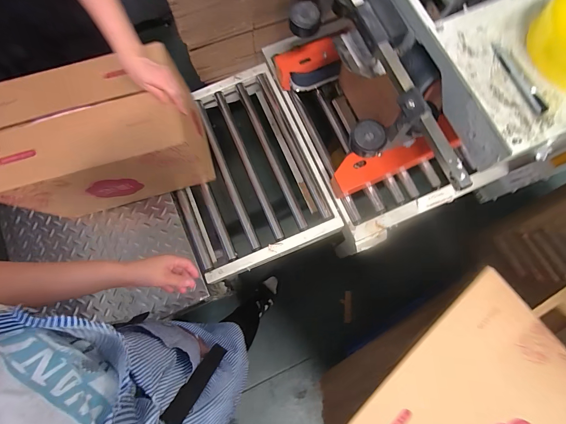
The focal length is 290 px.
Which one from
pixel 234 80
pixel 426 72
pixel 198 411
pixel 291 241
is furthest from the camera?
pixel 234 80

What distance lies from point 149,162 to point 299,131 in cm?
45.0

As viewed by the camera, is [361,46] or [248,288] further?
[248,288]

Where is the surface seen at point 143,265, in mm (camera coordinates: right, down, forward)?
(-237, 91, 501)

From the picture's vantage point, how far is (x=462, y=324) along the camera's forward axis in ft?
1.786

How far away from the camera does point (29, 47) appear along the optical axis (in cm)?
67.7

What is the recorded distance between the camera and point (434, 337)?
53.6cm

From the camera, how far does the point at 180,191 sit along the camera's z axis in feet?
2.913

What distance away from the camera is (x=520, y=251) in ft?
2.887

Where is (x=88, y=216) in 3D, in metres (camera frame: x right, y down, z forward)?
(-0.567, 0.012, 0.866)

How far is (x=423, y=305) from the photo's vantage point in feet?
3.538

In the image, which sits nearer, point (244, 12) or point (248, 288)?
point (244, 12)

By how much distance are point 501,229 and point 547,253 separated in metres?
0.143

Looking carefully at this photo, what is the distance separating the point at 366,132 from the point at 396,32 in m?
0.184

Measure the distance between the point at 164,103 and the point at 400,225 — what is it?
3.175 feet

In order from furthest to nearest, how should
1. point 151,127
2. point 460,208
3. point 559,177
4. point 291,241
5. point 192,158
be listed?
point 460,208, point 559,177, point 291,241, point 192,158, point 151,127

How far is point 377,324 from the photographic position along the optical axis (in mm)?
1175

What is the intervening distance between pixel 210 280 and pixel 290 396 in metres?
0.716

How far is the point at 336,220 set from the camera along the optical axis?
836mm

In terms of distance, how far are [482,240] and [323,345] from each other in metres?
0.730

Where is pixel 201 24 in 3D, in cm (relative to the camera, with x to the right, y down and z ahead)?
(-27.2, -62.8, 98.3)

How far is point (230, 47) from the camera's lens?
111.5cm

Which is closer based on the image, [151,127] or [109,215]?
[151,127]
